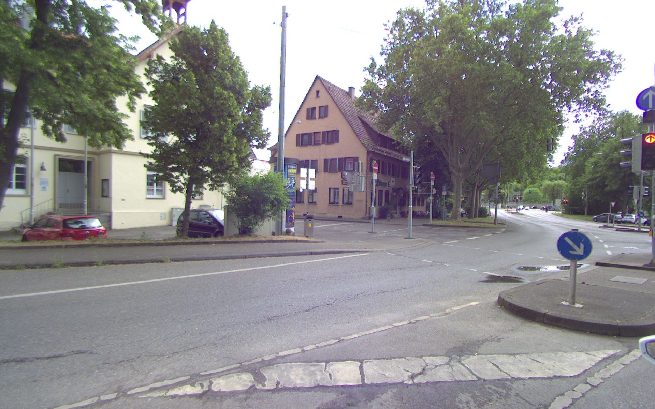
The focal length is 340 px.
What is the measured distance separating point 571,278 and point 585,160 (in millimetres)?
70218

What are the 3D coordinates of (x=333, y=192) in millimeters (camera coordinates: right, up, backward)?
(379, 1469, -34594)

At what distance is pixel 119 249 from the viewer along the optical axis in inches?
336

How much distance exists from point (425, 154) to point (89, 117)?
98.2ft

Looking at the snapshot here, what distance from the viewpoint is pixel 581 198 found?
78115 mm

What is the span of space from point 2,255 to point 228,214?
6.93 meters

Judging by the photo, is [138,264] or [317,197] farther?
[317,197]

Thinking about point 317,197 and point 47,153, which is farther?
point 317,197

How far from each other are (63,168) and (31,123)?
22.1 ft

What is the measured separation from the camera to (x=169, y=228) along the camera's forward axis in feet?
67.9

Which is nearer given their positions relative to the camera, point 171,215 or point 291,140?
point 171,215

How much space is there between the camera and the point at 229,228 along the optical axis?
1356cm

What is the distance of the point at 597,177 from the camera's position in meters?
59.6

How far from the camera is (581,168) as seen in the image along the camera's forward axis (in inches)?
2878

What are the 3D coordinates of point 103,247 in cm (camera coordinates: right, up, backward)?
(-586, -102, -870)

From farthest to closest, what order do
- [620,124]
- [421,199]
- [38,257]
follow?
[620,124] → [421,199] → [38,257]

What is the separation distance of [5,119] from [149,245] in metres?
5.96

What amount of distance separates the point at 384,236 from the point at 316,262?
8.14 m

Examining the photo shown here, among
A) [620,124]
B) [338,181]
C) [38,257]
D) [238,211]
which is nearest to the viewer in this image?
[38,257]

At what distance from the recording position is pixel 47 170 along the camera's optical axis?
19929 millimetres

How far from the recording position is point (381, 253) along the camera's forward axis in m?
10.5

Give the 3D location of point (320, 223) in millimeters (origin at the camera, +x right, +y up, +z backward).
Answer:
(-718, -1168, -24614)

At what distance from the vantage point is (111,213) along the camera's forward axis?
20.3m
